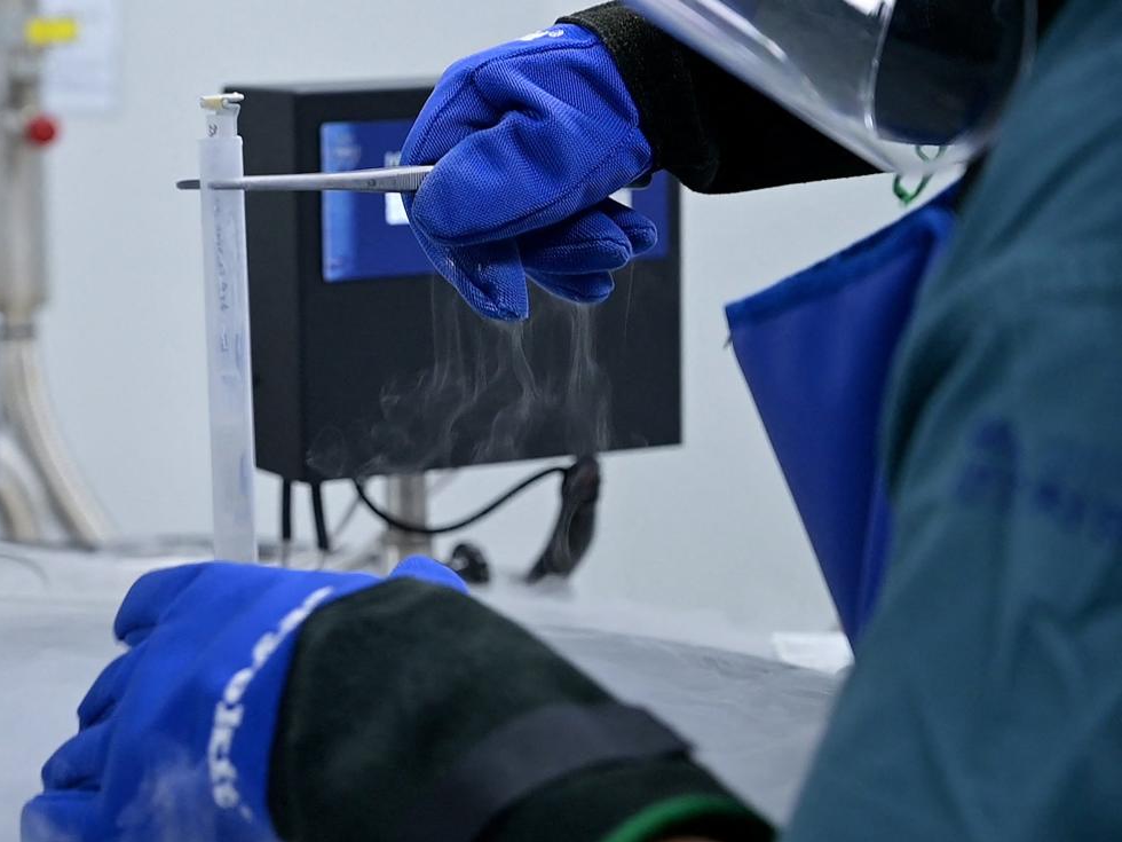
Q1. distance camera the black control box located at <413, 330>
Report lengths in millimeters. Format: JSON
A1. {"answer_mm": 1505}

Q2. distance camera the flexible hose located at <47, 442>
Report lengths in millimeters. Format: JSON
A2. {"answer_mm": 2387}

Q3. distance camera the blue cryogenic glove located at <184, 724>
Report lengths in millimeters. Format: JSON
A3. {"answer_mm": 998}

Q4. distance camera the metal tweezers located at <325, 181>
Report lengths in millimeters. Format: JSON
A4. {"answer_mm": 1253}

